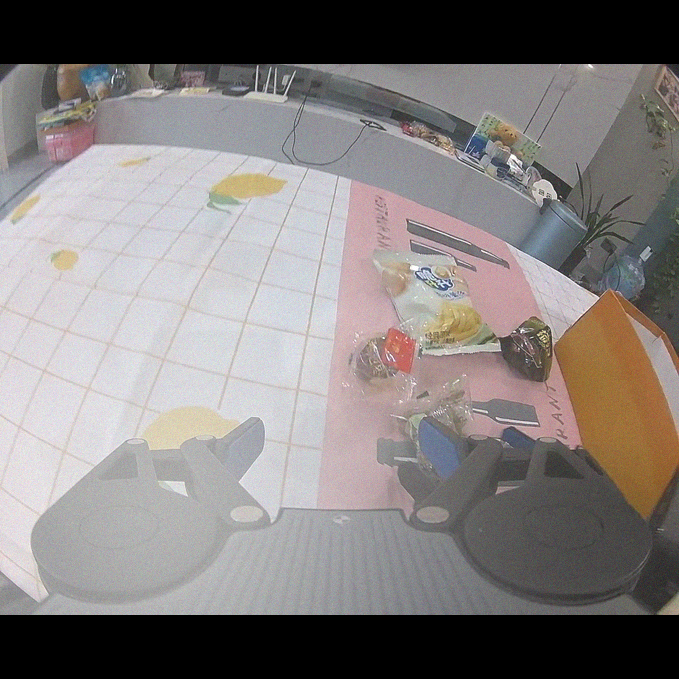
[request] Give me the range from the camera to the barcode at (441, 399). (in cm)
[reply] 21.8 cm
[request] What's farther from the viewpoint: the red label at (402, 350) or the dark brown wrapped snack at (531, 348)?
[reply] the dark brown wrapped snack
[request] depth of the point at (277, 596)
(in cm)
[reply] 4.1 cm
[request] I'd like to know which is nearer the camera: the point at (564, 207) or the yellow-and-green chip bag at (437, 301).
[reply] the yellow-and-green chip bag at (437, 301)
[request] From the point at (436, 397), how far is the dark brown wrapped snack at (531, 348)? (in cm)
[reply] 13.5 cm
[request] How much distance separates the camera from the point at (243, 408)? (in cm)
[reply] 19.6 cm
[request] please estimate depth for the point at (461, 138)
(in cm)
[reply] 132.3 cm
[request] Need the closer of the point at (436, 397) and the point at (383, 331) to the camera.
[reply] the point at (436, 397)
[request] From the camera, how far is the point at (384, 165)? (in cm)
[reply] 125.9 cm
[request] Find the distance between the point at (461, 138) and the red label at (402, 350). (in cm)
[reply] 169.0 cm
